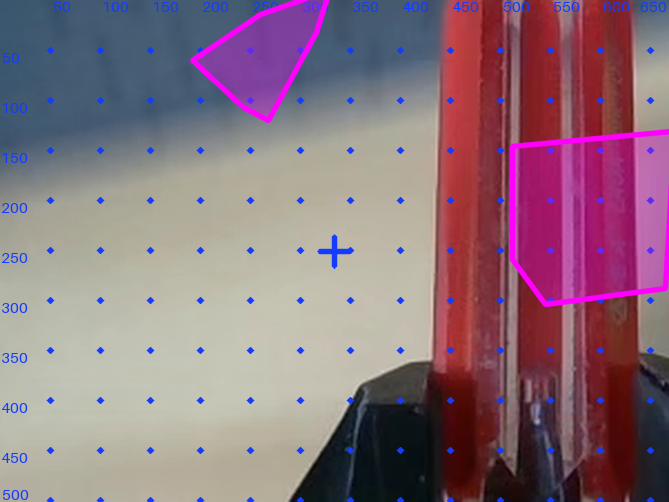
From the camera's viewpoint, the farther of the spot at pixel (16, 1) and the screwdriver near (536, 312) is the spot at pixel (16, 1).
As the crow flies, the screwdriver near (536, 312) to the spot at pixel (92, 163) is 24.8 centimeters.
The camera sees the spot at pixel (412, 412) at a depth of 8.6 centimeters.
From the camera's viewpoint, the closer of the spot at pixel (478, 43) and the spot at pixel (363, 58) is the spot at pixel (478, 43).
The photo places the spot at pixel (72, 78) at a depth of 29.0 centimeters.
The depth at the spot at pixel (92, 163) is 31.6 centimeters.
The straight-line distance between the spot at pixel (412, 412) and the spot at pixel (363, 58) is 19.2 centimeters.
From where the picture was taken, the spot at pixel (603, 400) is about 9.0 centimeters away.
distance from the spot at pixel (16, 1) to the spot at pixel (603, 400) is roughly 22.9 centimeters
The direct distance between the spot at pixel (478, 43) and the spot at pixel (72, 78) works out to 21.0 centimeters.
